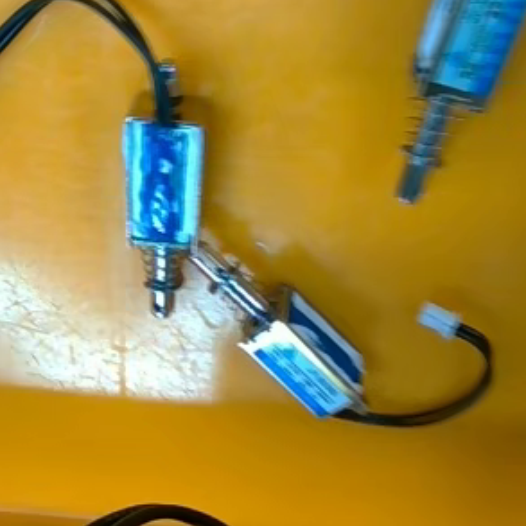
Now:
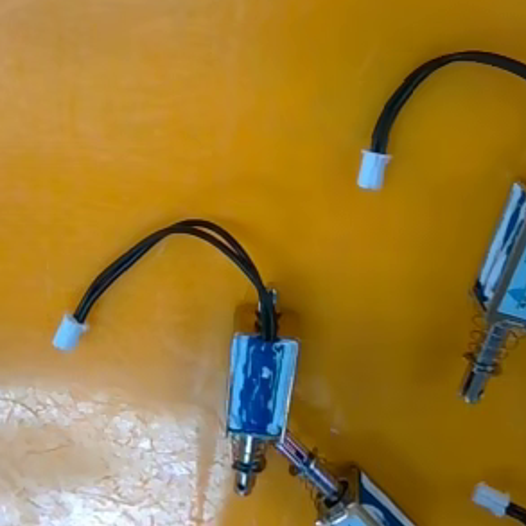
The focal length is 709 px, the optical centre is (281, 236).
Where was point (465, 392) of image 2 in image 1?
[401, 192]
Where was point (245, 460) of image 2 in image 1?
[159, 276]
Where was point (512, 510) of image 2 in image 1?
[463, 332]
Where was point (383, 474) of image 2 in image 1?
[319, 294]
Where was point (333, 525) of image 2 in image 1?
[259, 346]
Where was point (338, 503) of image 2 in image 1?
[263, 322]
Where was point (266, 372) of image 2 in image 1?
[166, 166]
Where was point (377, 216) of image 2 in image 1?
out of view
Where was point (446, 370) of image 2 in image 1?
[385, 170]
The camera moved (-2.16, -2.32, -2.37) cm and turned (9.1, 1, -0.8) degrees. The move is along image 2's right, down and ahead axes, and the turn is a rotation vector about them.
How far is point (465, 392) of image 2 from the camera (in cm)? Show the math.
Match in image 1: (401, 192)
Lens distortion: small
Without the rotation = (401, 192) rotated by (-9.1, -1, 0.8) degrees = (388, 306)
Disparity in y = 306 - 392 = -86 px
Pixels from centre = 306 - 236 = 70 px
Depth = (focal length * move down - pixels from centre * move ahead) / disparity = (709 * (-2.32) - 70 * (-2.37)) / (-86) = (-1644.88 - (-165.9)) / (-86) = -1478.98 / (-86) = 17.2 cm
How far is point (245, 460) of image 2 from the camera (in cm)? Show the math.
Match in image 1: (159, 276)
Lens distortion: small
Without the rotation = (159, 276) rotated by (-9.1, -1, 0.8) degrees = (142, 389)
Disparity in x = 142 - 245 = -103 px
Pixels from centre = 142 - 281 = -139 px
Depth = (focal length * move right - pixels from centre * move ahead) / disparity = (709 * (-2.16) - (-139) * (-2.37)) / (-103) = (-1531.44 - 329.43) / (-103) = -1860.87 / (-103) = 18.1 cm
